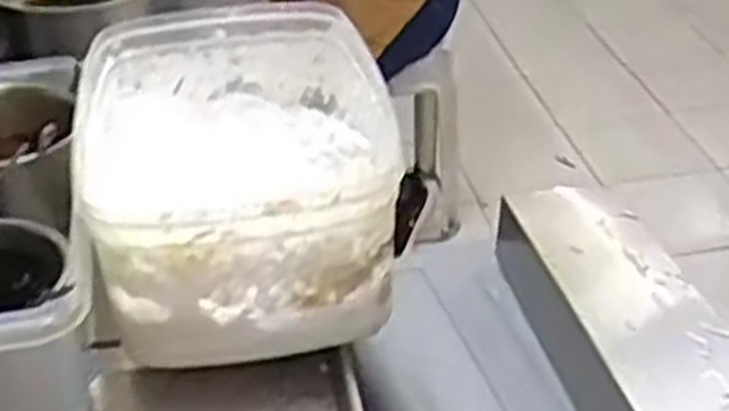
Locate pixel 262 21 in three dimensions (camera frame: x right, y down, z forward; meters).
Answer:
(-0.082, -0.149, 0.814)

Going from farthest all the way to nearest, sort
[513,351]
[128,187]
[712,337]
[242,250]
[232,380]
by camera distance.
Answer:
[513,351], [712,337], [128,187], [232,380], [242,250]

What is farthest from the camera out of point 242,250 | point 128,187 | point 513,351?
point 513,351

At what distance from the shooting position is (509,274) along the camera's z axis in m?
1.064

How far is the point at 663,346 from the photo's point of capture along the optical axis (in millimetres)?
879

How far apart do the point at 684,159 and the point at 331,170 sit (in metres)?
1.705

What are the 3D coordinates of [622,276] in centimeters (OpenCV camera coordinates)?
(24.2, 6.6, 94.3)

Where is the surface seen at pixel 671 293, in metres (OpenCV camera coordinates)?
(0.286, 0.082, 0.936)

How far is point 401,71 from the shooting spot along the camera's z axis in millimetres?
1909

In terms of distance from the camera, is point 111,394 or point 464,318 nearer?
point 111,394

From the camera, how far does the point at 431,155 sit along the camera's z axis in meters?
2.106

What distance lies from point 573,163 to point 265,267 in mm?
1734

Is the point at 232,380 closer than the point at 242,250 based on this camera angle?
No

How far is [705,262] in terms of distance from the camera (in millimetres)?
2090

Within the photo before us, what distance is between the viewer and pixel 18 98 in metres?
0.793

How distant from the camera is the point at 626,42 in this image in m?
2.497

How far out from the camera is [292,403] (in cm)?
67.8

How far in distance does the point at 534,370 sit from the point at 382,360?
0.476 feet

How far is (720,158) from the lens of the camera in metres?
2.283

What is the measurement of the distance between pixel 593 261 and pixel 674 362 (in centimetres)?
13.6

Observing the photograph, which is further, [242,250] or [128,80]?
[128,80]

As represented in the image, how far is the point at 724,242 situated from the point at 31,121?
5.472ft

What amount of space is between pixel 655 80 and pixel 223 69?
169.2 cm
